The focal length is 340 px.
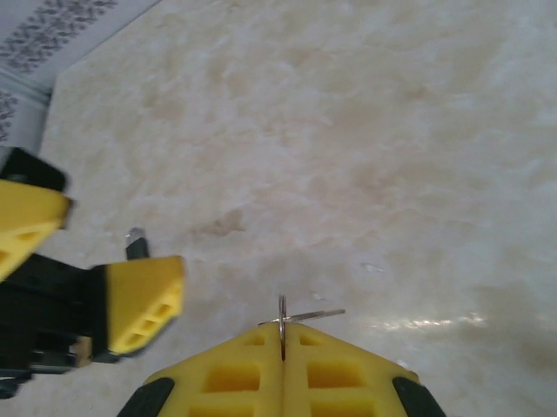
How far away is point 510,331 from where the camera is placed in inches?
8.46

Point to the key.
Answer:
(315, 314)

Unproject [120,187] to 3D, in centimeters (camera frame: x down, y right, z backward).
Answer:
(-3.7, -23.2, -49.9)

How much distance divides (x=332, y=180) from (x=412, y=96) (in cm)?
9.9

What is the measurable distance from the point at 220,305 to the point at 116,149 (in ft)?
1.094

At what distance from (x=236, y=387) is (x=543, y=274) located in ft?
0.739

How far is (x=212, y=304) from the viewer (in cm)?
34.9

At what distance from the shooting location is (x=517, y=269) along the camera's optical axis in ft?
0.725

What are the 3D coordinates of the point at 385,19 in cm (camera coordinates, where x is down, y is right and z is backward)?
(-18.6, 10.3, -32.7)

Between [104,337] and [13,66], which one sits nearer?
[104,337]

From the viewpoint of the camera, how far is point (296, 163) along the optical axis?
1.113ft

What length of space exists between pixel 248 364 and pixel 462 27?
32.5 centimetres

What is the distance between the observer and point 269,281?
32.1cm

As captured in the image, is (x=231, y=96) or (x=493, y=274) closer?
(x=493, y=274)

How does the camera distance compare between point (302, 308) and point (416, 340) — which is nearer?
point (416, 340)

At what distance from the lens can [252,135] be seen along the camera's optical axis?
0.381 metres

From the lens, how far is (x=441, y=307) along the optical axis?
0.239 metres

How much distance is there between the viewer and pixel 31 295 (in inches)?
7.47
